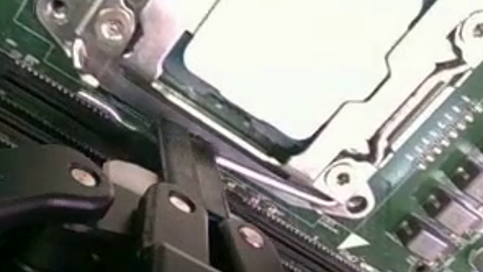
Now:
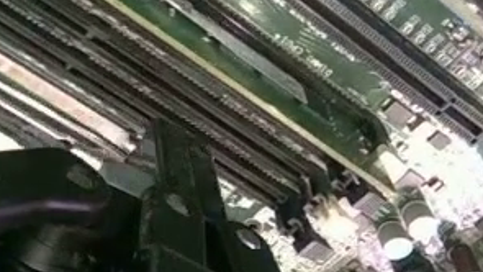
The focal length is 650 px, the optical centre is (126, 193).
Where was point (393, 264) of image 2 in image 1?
out of view
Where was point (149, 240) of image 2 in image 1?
on the gripper
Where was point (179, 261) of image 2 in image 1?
on the gripper
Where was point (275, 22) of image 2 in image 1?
out of view
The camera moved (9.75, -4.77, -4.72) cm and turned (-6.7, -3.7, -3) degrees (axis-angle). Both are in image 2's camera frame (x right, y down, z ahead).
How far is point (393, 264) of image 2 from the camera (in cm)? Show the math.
Match in image 1: out of view, so can't triangulate
Depth ≈ 20.1 cm
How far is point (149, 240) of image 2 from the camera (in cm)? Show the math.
Match in image 1: it moves with the camera, so can't triangulate
Depth ≈ 10.6 cm
